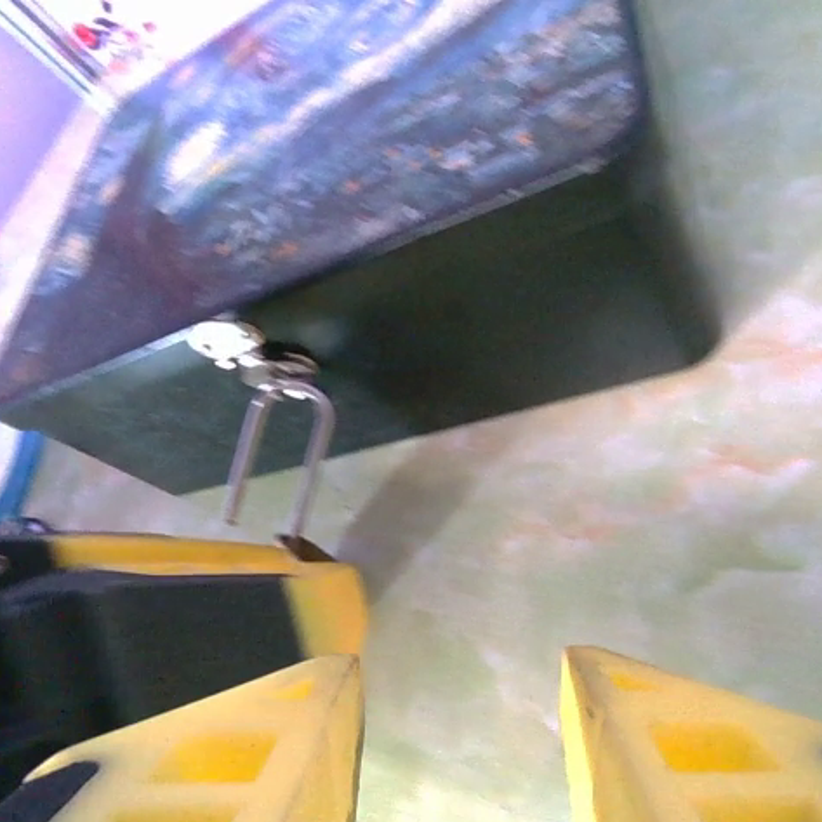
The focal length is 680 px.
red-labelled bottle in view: nope
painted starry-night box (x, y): x=372, y=138
